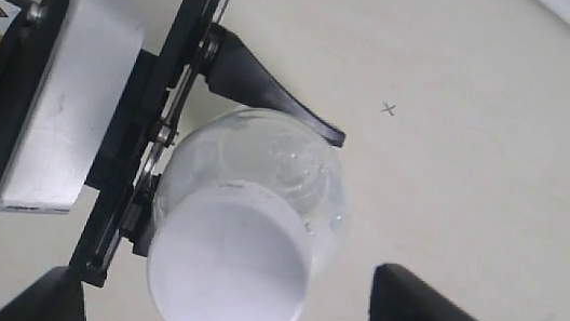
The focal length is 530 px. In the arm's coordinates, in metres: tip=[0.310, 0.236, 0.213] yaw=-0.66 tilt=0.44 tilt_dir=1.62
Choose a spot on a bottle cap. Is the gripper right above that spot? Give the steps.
Bottle cap: at (227, 268)
Spot straight below the gripper: (236, 298)
Offset right in the picture ≈ -0.002 m
Offset up in the picture ≈ 0.007 m
Picture right, in the arm's axes = (cos(yaw), sin(yaw)) = (cos(-0.66), sin(-0.66)) = (0.790, -0.613)
Picture up, in the arm's axes = (-sin(yaw), cos(yaw)) = (0.613, 0.790)
Move = offset right × picture right + offset up × picture up = -0.002 × (0.790, -0.613) + 0.007 × (0.613, 0.790) = (0.003, 0.007) m
New position = tip + move = (0.310, 0.236) + (0.003, 0.007) = (0.313, 0.243) m
Length of the move = √(0.003² + 0.007²) = 0.008 m
Lined up (within 0.02 m)? 0.008 < 0.02, so yes
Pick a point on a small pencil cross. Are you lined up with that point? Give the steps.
Small pencil cross: at (390, 110)
Spot straight below the gripper: (236, 298)
Offset right in the picture ≈ 0.039 m
Offset up in the picture ≈ 0.058 m
Picture right, in the arm's axes = (cos(yaw), sin(yaw)) = (cos(-0.66), sin(-0.66)) = (0.790, -0.613)
Picture up, in the arm's axes = (-sin(yaw), cos(yaw)) = (0.613, 0.790)
Move = offset right × picture right + offset up × picture up = 0.039 × (0.790, -0.613) + 0.058 × (0.613, 0.790) = (0.066, 0.022) m
New position = tip + move = (0.310, 0.236) + (0.066, 0.022) = (0.376, 0.258) m
Length of the move = √(0.066² + 0.022²) = 0.070 m
Lined up (within 0.02 m)? 0.070 ≥ 0.02, so no
